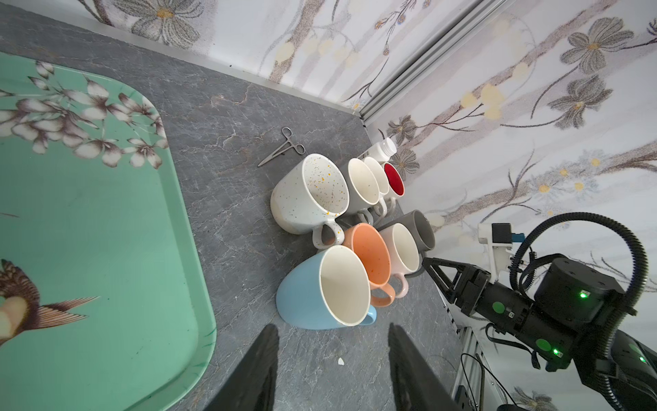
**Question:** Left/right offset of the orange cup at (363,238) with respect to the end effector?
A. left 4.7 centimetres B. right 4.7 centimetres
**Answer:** B

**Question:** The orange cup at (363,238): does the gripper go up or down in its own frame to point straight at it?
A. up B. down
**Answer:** B

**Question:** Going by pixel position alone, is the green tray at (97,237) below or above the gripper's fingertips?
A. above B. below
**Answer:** A

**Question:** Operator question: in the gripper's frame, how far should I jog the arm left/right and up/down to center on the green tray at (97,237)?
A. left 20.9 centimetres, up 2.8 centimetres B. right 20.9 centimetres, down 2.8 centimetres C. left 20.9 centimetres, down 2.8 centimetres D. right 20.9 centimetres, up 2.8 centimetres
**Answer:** C

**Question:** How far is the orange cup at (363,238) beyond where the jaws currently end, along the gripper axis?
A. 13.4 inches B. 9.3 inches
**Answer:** B

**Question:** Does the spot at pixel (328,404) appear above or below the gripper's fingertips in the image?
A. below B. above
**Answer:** A

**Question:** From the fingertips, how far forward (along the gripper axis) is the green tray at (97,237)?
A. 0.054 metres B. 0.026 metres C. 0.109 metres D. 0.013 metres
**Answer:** C

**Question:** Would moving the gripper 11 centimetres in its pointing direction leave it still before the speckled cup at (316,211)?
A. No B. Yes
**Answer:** B

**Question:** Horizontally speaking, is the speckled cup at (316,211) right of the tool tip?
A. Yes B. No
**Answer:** B

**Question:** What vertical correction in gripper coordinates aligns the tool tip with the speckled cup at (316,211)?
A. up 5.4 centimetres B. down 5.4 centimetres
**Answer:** B

